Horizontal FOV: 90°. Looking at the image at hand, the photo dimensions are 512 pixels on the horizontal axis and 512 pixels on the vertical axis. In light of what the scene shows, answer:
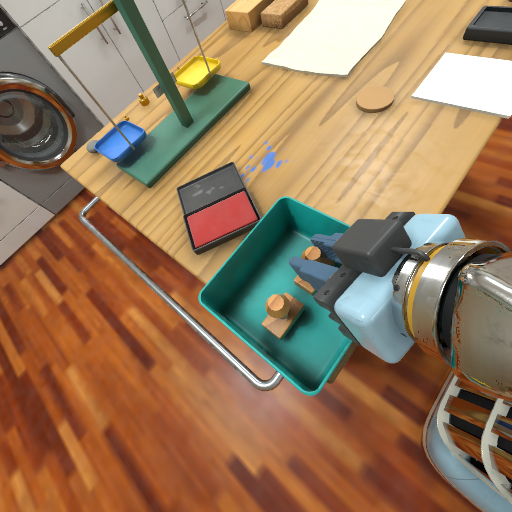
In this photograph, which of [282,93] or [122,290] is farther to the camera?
[122,290]

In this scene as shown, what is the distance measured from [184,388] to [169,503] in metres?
0.340

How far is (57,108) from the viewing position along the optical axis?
1363 millimetres

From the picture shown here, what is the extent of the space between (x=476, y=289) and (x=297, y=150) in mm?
375

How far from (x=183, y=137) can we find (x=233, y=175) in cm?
14.7

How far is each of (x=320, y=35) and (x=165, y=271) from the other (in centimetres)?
107.7

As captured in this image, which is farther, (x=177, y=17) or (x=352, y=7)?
(x=177, y=17)

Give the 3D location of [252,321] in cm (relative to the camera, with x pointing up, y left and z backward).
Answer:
(-8.1, 0.4, -31.6)

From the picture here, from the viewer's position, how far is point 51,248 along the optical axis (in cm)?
153.5

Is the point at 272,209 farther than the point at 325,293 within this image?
Yes

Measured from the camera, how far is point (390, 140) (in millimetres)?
393

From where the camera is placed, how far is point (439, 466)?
656mm

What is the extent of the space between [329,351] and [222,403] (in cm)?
82.4

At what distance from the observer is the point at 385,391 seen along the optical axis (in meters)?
0.848

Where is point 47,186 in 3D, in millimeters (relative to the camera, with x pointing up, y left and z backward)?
(416, 1247, -1534)

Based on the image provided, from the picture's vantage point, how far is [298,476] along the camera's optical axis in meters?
0.805

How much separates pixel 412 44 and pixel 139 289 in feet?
4.231

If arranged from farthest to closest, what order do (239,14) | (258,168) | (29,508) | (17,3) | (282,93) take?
(17,3) → (29,508) → (239,14) → (282,93) → (258,168)

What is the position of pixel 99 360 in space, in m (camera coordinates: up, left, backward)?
(-0.465, 0.696, -1.140)

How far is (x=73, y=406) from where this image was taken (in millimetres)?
1075

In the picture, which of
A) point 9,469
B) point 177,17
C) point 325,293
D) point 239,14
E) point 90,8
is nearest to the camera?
point 325,293

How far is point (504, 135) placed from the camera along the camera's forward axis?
115.9 cm

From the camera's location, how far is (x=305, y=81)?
505 millimetres
